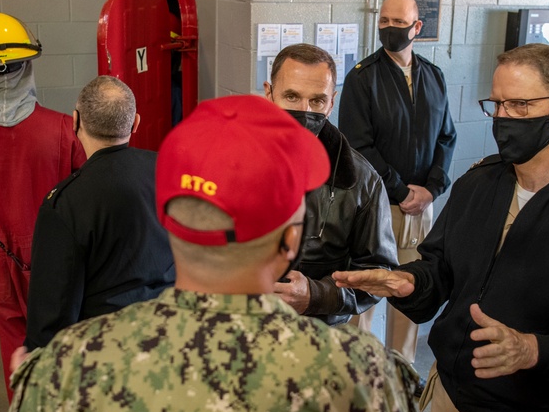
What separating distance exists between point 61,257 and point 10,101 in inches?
49.5

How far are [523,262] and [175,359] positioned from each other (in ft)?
4.03

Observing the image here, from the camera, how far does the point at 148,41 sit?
4.16 meters

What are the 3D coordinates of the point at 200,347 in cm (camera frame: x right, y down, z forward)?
(-11, 22, 112)

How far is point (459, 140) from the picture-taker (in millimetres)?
4615

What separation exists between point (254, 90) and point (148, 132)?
0.90 metres

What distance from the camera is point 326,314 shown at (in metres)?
2.52

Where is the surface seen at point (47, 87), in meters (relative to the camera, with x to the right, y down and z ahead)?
(-1.59, -0.83, 5.22)

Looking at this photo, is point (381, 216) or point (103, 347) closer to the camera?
point (103, 347)

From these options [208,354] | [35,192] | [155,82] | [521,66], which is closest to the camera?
[208,354]

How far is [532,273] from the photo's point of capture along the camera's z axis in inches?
78.3

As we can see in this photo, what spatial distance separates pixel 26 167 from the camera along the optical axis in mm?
3284

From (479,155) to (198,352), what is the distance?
3.94 meters

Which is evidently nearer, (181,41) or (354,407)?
(354,407)

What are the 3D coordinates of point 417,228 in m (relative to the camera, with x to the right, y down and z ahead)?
(0.80, 0.13, 4.06)

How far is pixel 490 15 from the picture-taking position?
4.50 m

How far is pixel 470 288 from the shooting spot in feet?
6.97

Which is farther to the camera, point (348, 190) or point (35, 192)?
point (35, 192)

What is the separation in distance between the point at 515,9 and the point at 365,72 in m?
1.34

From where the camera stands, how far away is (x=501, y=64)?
7.42 feet

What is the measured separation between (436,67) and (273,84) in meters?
1.81

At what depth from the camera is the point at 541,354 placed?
1.82 m

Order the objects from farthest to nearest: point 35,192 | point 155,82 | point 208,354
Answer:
point 155,82
point 35,192
point 208,354
